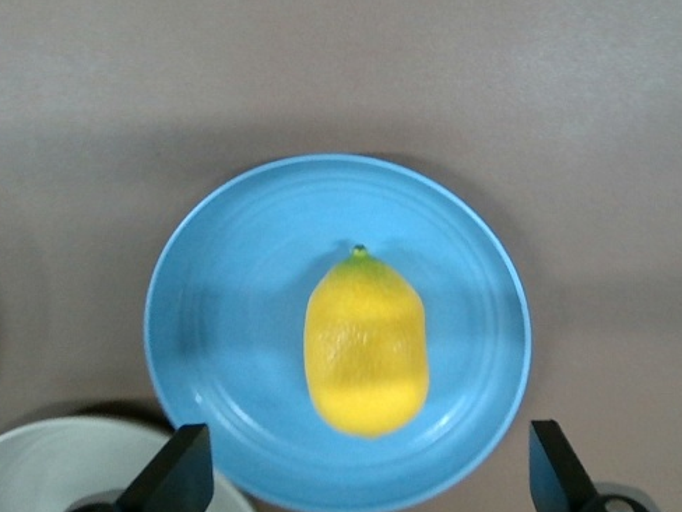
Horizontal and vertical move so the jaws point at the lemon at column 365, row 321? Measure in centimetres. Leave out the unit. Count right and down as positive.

-0.7, -1.3

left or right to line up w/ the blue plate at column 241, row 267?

left

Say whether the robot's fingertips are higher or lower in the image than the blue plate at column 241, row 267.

lower

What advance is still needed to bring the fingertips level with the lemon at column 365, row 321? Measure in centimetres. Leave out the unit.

7.2

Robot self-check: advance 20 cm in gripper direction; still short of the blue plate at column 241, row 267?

nope

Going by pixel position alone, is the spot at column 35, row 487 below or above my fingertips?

below

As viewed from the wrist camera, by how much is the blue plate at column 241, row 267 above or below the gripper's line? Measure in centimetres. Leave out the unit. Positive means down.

-2.7

